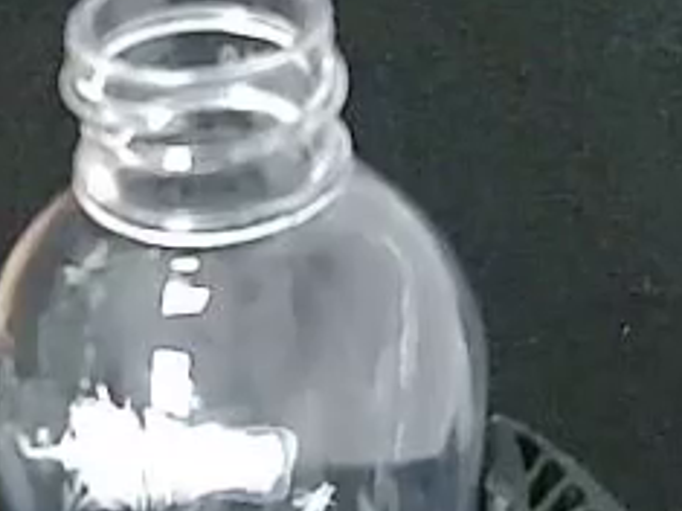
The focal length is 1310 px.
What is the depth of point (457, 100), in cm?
30.6
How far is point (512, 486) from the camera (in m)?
0.124
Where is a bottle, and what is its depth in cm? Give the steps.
Pixel: (233, 341)
Edges: (1, 483), (477, 483)
Apparent size = 477 - 1 = 476 px
True size ≈ 4.3 cm
Distance from the camera = focal length · true size / apparent size = 1310 · 4.3 / 476 = 11.8 cm
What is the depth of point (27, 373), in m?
0.115
